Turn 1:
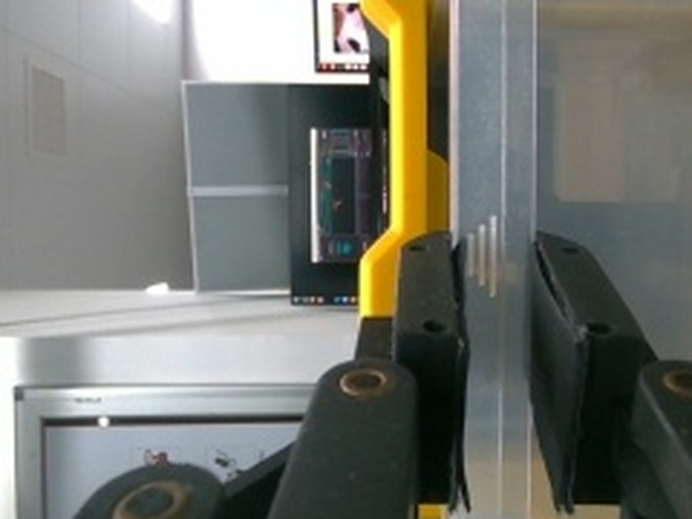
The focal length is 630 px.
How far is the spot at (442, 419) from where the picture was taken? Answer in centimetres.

7.9

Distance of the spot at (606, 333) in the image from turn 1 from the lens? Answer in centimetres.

7.4

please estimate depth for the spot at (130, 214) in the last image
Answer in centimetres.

342.1

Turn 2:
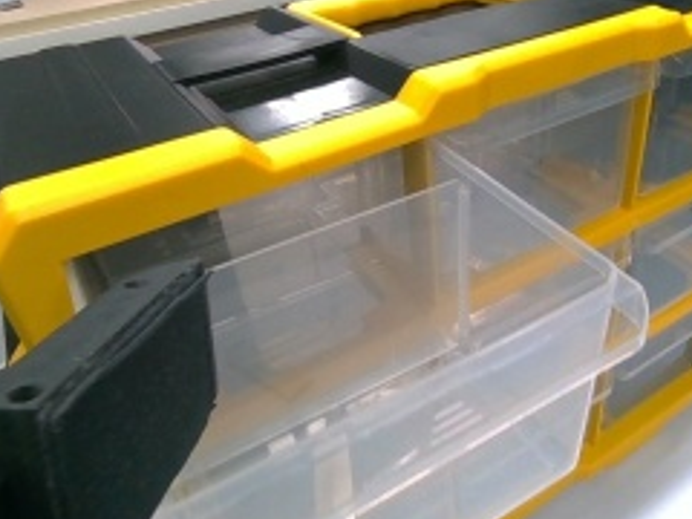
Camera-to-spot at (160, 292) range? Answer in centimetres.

8.9

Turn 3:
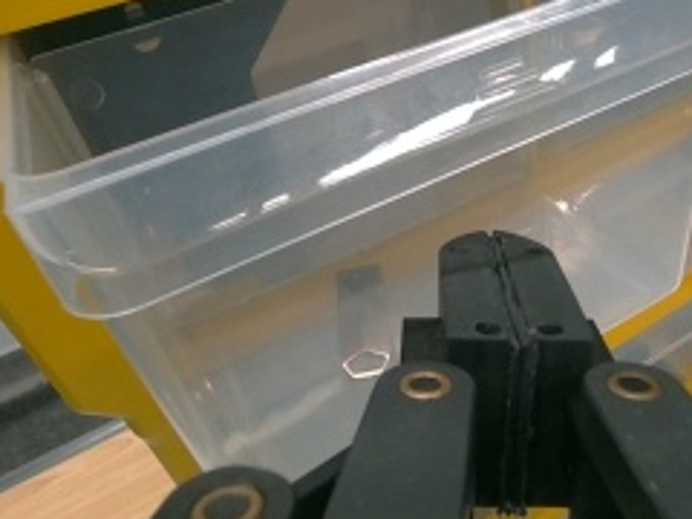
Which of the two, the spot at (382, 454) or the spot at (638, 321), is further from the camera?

spot at (638, 321)

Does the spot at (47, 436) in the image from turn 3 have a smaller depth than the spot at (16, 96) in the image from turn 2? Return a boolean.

False

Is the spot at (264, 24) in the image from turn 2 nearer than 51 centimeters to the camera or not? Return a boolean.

True

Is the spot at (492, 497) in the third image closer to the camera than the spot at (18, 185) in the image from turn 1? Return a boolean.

True

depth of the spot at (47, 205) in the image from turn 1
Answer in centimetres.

286.7

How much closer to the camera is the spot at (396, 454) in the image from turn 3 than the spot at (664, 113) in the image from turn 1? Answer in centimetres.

6.3

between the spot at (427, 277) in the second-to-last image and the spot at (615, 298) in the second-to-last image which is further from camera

spot at (427, 277) in the second-to-last image

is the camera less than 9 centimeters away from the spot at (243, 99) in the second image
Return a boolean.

False

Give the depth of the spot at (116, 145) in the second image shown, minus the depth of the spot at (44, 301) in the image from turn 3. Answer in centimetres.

4.7

